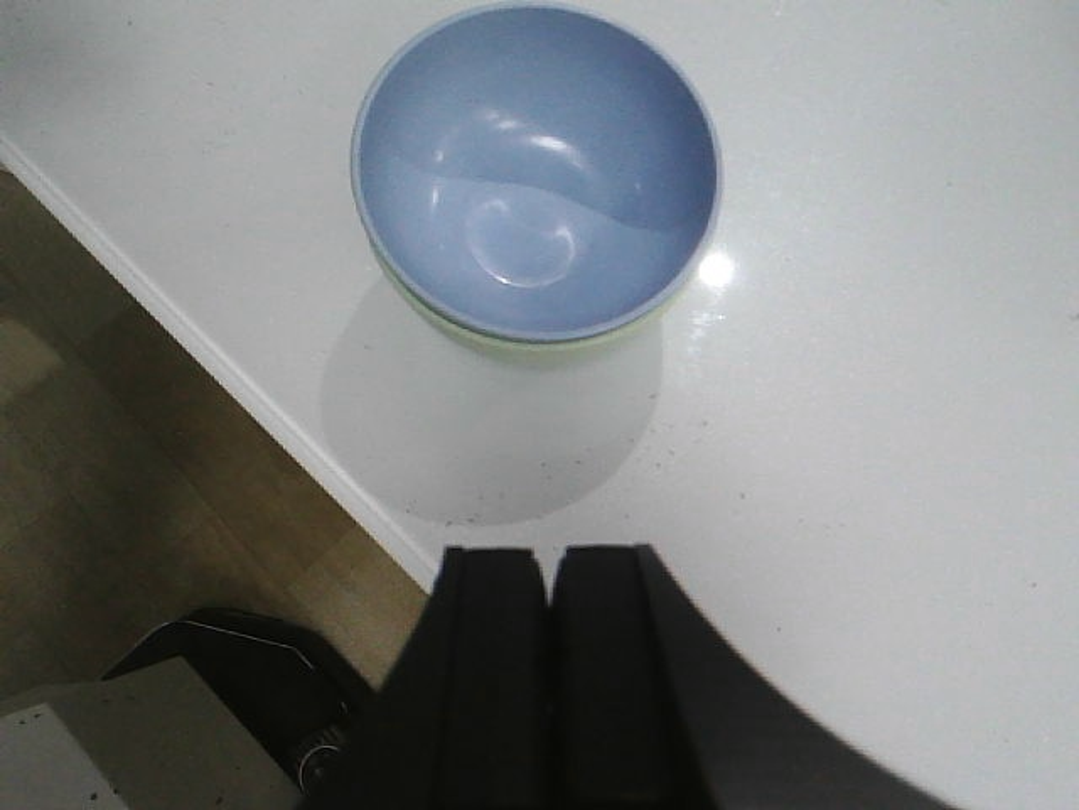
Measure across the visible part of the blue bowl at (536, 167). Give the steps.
True size ≈ 13.6 cm
Edge pixels: (353, 173), (717, 173)
Size in the image = 717 - 353 = 364 px
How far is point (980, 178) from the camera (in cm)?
40.9
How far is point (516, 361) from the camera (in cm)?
36.1
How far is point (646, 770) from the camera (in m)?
0.08
